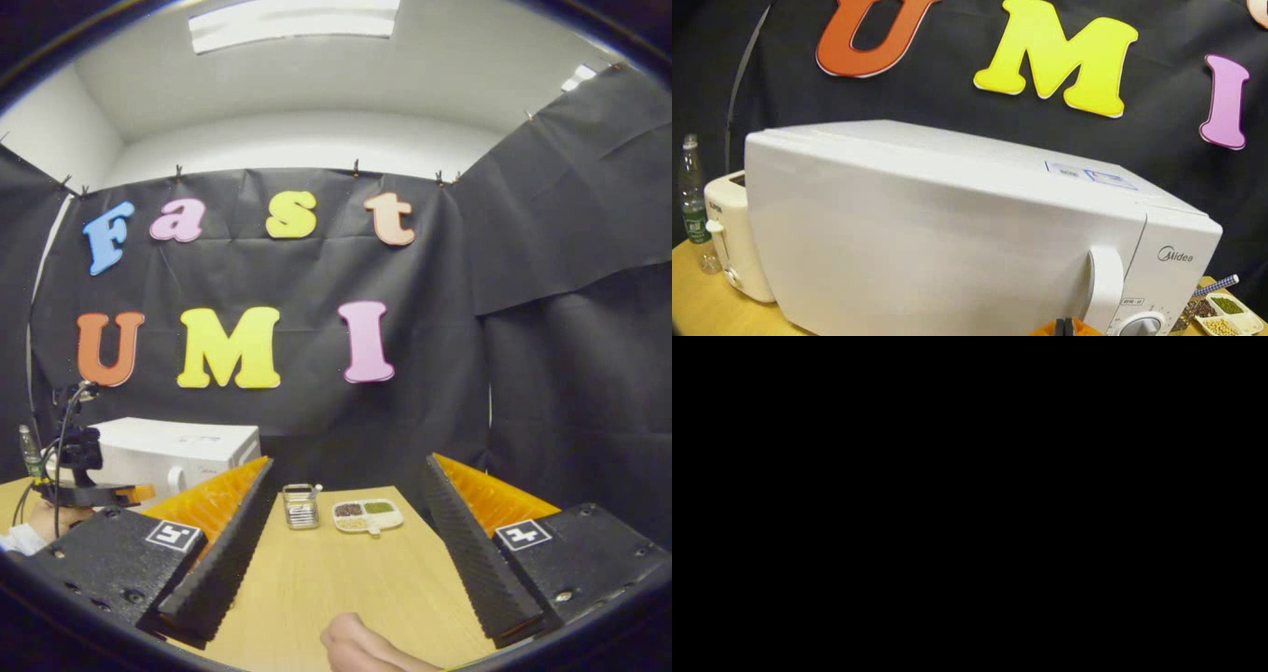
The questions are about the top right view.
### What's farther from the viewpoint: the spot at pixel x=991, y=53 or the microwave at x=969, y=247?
spot at pixel x=991, y=53

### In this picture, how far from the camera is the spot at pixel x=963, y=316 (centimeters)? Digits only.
17.2

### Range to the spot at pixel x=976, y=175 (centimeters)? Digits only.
15.6

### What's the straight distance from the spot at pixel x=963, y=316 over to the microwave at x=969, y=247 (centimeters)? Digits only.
6.3

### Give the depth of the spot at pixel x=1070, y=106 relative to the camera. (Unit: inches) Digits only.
22.4

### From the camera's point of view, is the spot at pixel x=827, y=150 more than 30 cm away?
no

